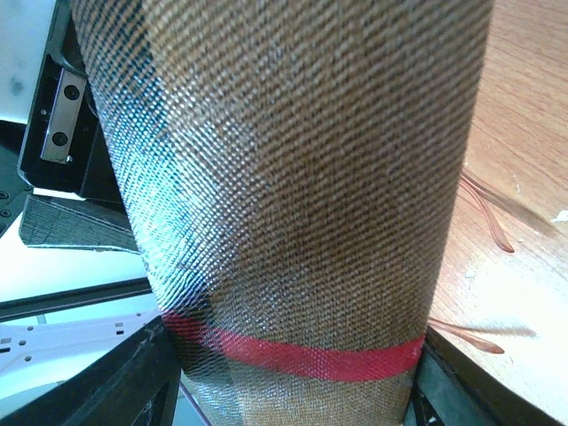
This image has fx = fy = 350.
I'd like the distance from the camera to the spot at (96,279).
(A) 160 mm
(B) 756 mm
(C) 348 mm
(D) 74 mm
B

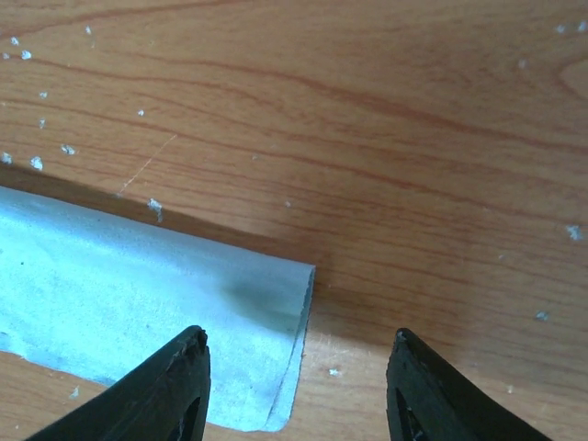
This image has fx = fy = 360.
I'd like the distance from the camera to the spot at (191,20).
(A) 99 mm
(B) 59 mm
A

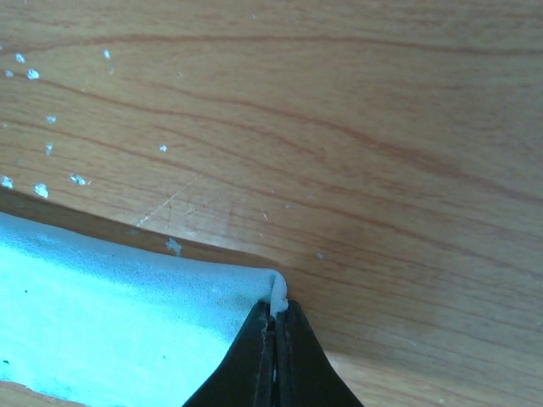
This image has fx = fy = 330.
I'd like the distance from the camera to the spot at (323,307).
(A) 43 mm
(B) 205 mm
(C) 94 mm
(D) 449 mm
C

